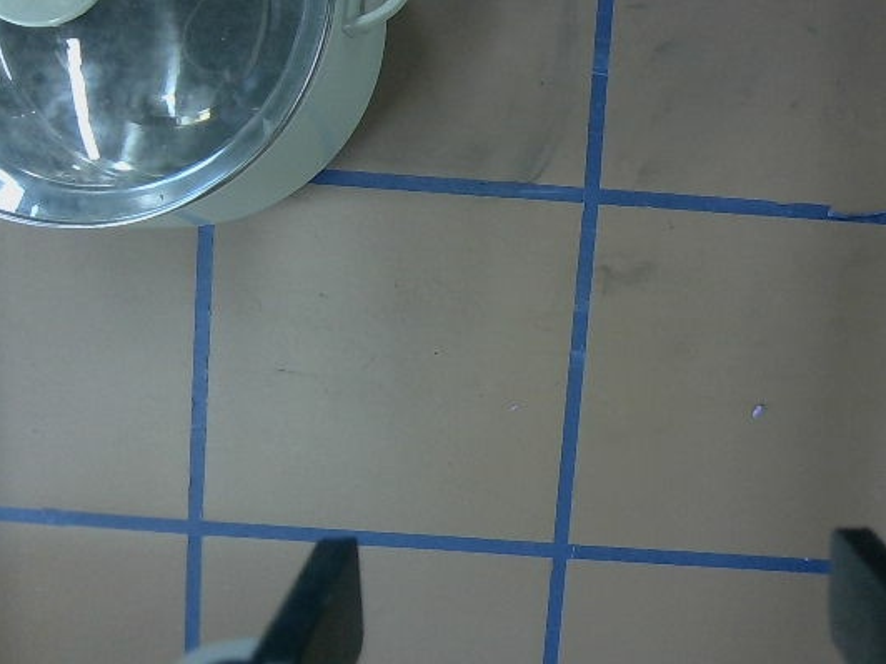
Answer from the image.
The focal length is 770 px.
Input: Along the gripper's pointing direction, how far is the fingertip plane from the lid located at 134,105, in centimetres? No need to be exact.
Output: 23 centimetres
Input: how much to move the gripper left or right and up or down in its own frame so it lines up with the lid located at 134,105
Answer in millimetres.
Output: 208 millimetres left / 116 millimetres up
